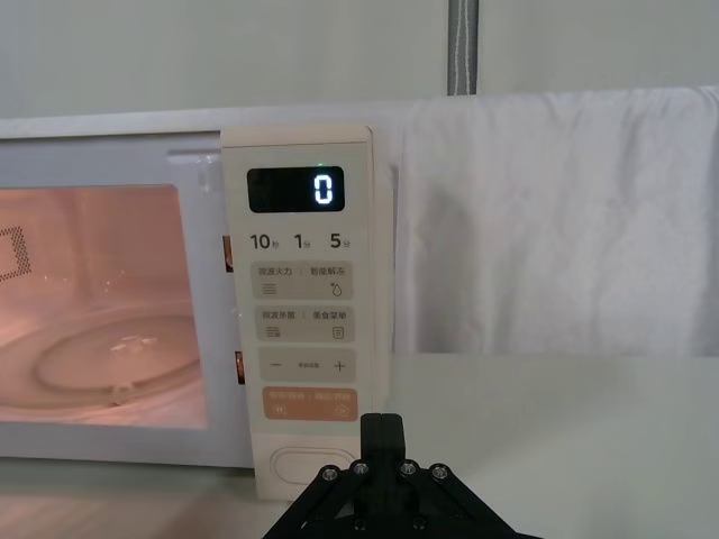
What depth does the camera see point x=688, y=341 at (millimeters)?
582 millimeters
Distance of point x=139, y=481 from camera < 500 millimeters? Reply YES or NO.
YES
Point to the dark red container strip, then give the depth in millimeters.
No dark red container strip in view, so I can't say.
